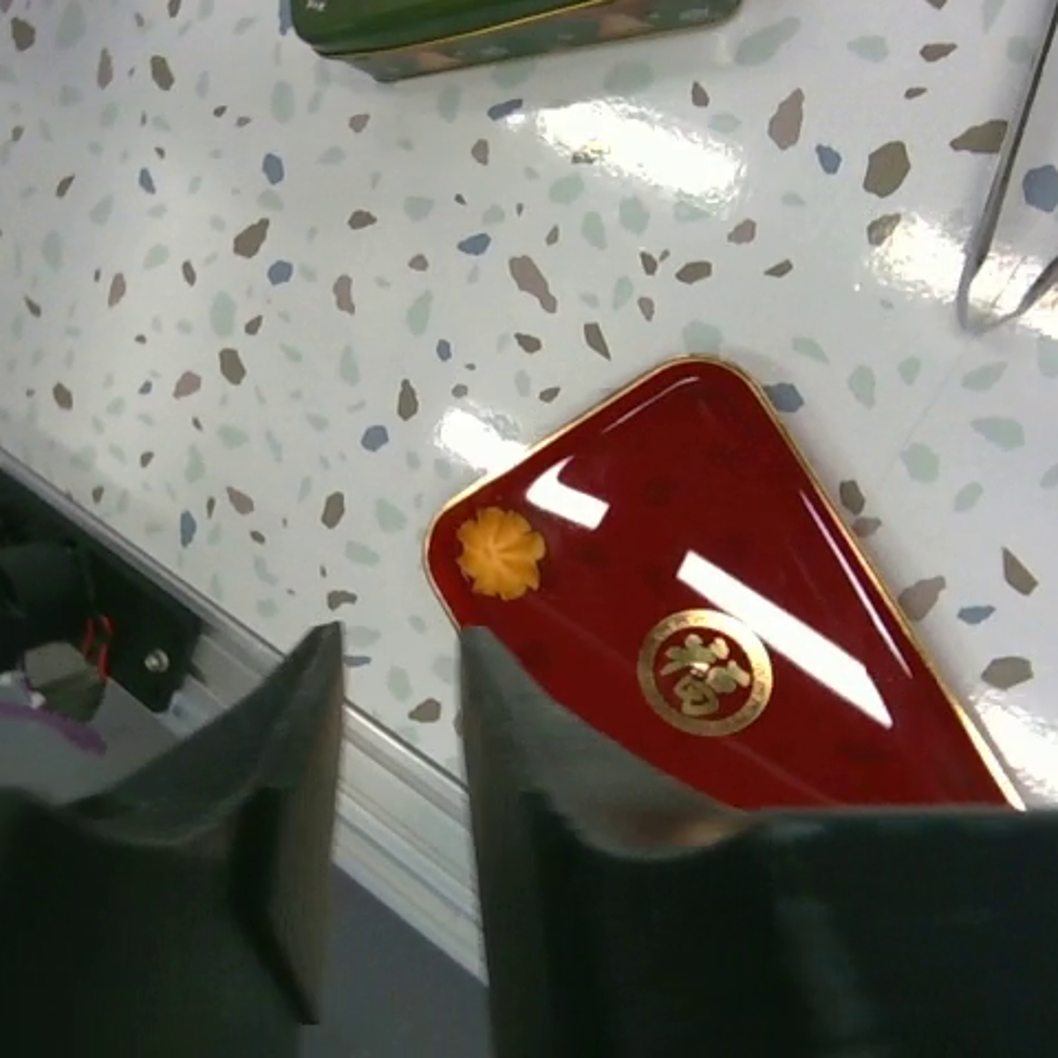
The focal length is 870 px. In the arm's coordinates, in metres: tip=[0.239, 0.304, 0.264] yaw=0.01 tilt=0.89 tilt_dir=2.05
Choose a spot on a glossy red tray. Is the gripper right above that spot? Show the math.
Glossy red tray: at (666, 567)
Where the gripper would land: (690, 526)
Error right in the picture ≈ -0.010 m
Error up in the picture ≈ -0.018 m
Picture right, in the arm's axes = (cos(yaw), sin(yaw)) = (cos(0.01), sin(0.01)) = (1.000, 0.010)
Picture up, in the arm's axes = (-sin(yaw), cos(yaw)) = (-0.010, 1.000)
Move = error right × picture right + error up × picture up = -0.010 × (1.000, 0.010) + (-0.018) × (-0.010, 1.000) = (-0.010, -0.018) m
Goal = tip + move = (0.239, 0.304) + (-0.010, -0.018) = (0.229, 0.286) m
Distance to move = √((-0.010)² + (-0.018)²) = 0.021 m
Lined up (within 0.02 m)? 0.021 ≥ 0.02, so no
